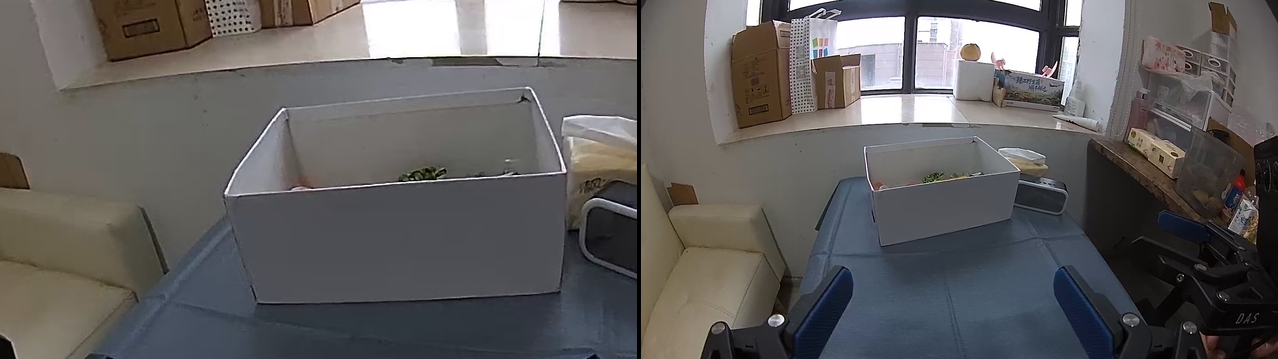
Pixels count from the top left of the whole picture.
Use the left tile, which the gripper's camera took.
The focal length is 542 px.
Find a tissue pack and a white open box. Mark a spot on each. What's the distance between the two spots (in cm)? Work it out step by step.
Tissue pack: pixel (628, 158), depth ≈ 47.2 cm
White open box: pixel (407, 242), depth ≈ 44.1 cm
Difference in the image plane ≈ 23.5 cm
Depth difference = 47.2 − 44.1 = 3.1 cm
Straight-line distance = √(difference in the image plane² + depth difference²) = √(23.5² + 3.1²) = 23.7 cm
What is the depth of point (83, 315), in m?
0.966
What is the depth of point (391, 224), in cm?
43.5
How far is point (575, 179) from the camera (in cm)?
49.0
